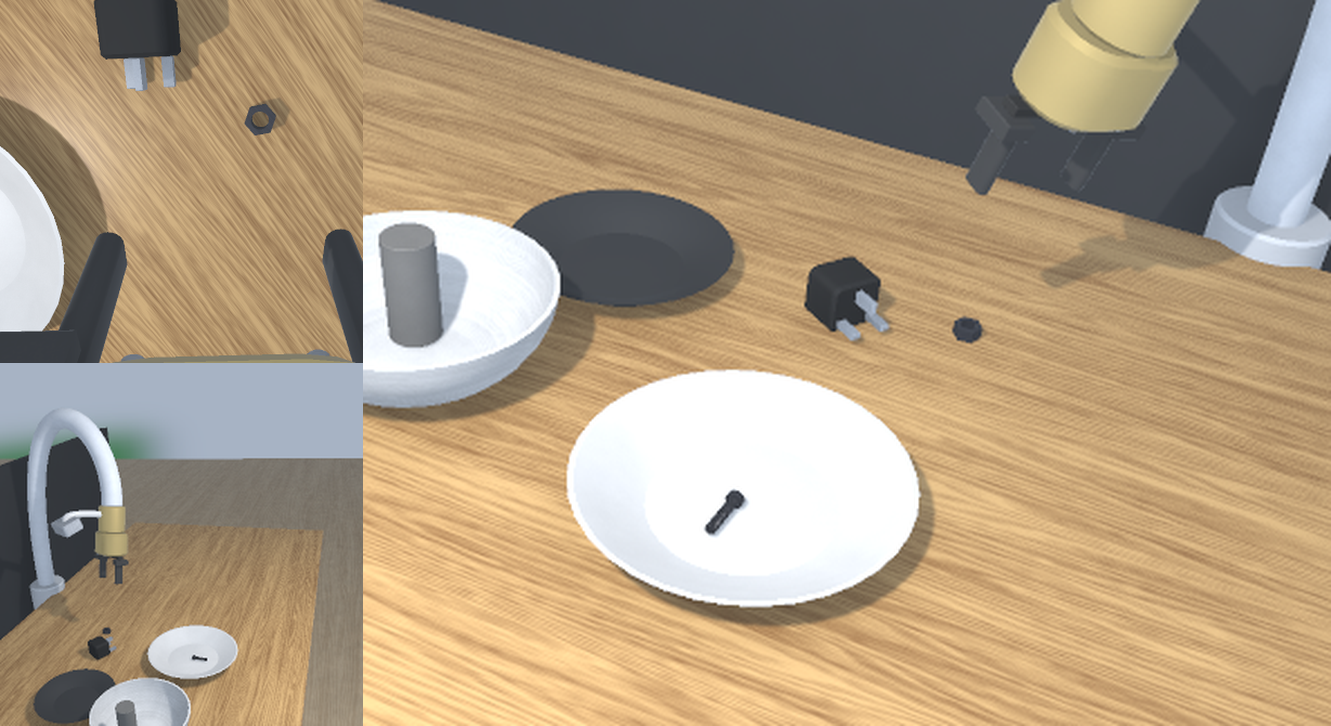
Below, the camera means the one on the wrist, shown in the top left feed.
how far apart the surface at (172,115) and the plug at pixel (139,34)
5.7 cm.

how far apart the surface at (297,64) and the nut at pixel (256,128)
4.3 cm.

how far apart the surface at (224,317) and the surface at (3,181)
17.0 cm.

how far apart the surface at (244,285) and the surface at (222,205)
5.8 cm.

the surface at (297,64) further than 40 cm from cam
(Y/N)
N.

